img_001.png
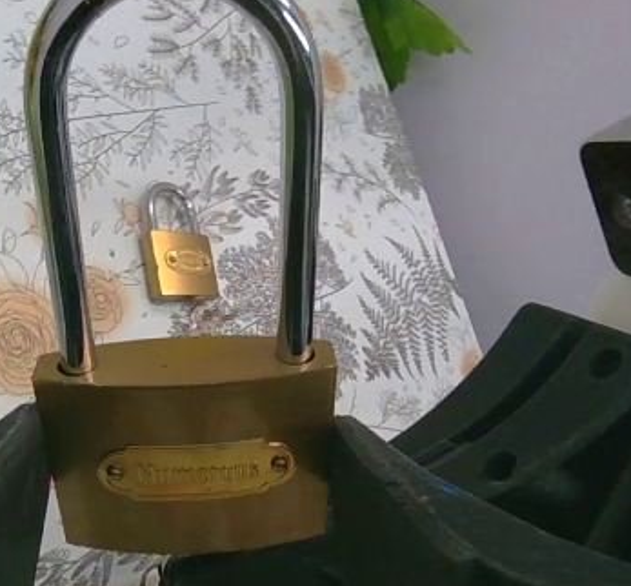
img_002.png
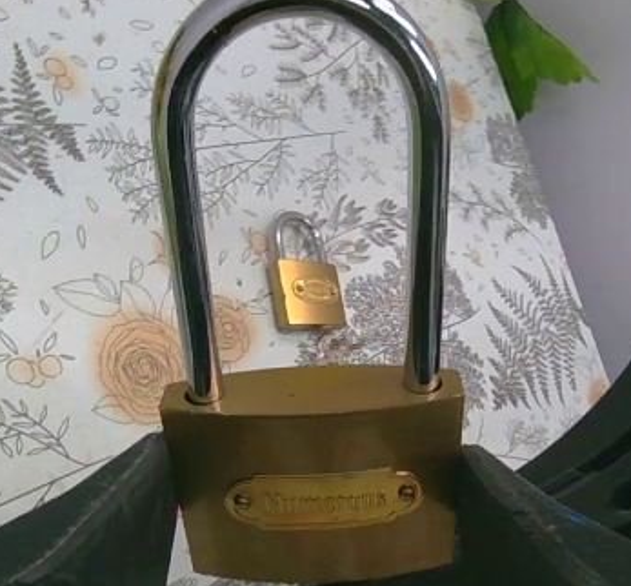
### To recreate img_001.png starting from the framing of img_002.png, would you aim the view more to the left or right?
Right

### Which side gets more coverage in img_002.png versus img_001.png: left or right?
Left

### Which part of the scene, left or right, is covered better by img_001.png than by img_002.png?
Right

